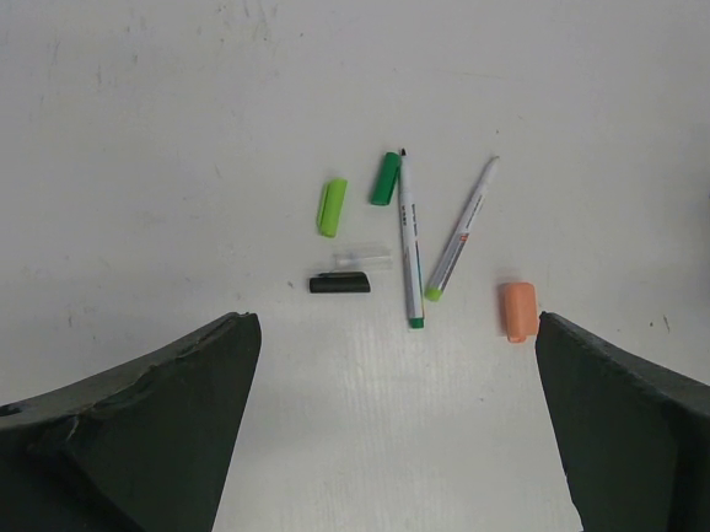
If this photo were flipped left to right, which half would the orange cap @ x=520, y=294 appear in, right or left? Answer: Left
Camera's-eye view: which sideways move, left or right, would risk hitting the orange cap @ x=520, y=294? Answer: Right
